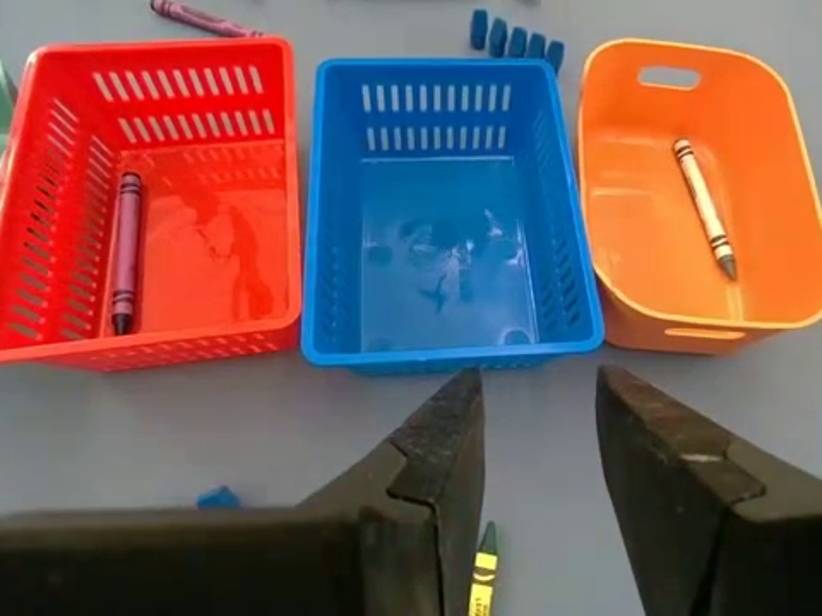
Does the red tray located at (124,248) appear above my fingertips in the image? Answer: yes
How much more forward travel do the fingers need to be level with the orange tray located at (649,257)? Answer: 0.188 m
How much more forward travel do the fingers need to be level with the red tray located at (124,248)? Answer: 0.157 m
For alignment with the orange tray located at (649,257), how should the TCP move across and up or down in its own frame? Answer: 0.075 m to the right, 0.022 m down
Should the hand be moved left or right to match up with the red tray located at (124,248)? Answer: left
